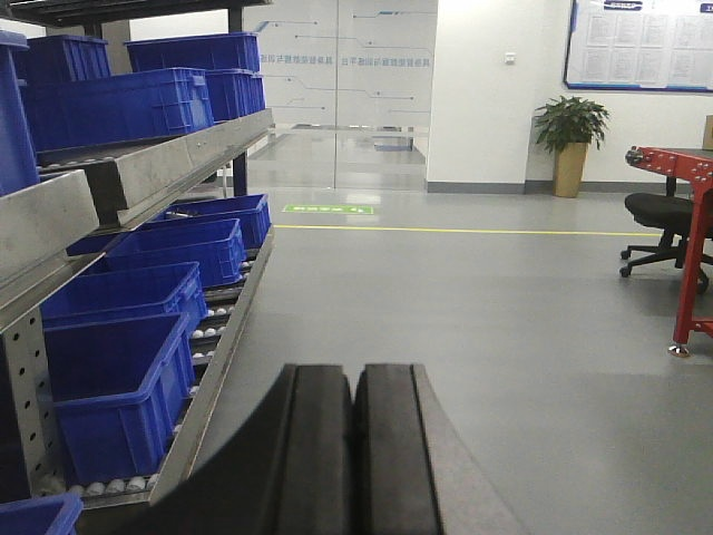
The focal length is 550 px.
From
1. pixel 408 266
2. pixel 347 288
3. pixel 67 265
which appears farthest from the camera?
pixel 408 266

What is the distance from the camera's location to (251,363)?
6.737ft

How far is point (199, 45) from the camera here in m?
2.08

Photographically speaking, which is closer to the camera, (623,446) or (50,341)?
(50,341)

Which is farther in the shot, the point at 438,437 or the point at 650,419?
the point at 650,419

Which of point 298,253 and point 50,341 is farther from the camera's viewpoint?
point 298,253

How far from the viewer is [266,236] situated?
2.40 m

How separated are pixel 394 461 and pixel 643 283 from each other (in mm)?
3346

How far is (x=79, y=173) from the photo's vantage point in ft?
2.13

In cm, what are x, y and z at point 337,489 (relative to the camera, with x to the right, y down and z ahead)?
(-0.1, 3.6, 8.1)

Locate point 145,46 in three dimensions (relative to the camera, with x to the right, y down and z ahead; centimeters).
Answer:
(-74.0, -74.6, 207.7)

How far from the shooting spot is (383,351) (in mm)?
2169

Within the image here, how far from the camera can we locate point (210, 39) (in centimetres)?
209.0

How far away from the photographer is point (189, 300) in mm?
1511

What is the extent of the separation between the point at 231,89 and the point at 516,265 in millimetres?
2145

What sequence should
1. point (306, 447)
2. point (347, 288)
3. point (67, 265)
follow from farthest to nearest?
point (347, 288)
point (67, 265)
point (306, 447)

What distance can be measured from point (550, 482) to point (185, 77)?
1.42m

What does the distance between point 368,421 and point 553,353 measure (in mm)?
2294

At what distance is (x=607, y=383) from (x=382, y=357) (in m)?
0.81

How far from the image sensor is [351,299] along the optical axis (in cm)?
268.3

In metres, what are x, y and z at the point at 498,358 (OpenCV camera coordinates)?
(0.609, 0.444, 2.140)

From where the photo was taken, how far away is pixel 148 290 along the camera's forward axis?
5.341ft

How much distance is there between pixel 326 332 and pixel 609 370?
1.10m
